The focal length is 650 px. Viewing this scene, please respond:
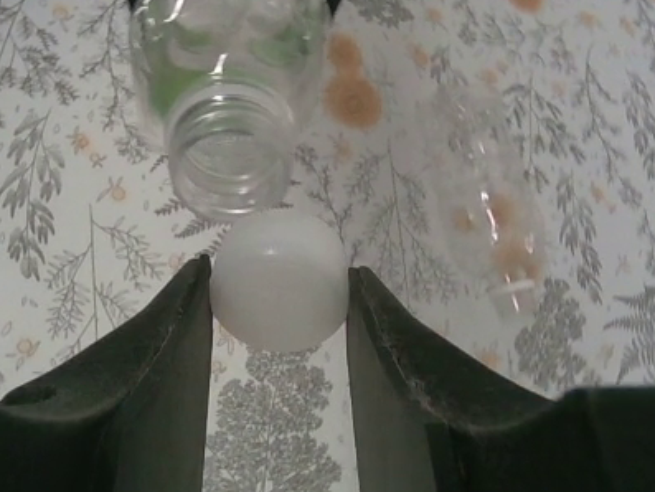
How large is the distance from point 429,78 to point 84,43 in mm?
264

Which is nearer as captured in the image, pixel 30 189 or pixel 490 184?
pixel 30 189

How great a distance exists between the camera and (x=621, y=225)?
1.780 ft

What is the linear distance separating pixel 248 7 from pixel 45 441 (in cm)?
15.1

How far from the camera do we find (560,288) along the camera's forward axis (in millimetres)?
504

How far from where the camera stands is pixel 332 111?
0.478 m

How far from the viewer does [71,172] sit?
0.399 m

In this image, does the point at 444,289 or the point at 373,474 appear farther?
the point at 444,289

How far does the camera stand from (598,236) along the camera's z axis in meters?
0.531

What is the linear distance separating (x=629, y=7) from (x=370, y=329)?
0.641 meters

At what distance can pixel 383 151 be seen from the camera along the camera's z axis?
483 millimetres

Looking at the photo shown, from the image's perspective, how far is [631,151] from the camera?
57.1cm

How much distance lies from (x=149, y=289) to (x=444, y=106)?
0.272 metres

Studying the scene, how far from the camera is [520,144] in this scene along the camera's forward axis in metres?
0.530

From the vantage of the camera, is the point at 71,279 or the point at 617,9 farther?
the point at 617,9

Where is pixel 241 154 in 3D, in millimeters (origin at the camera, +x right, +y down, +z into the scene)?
(-22, -23, 162)

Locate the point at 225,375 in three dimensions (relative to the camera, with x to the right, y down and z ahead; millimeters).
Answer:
(-63, 78, 399)
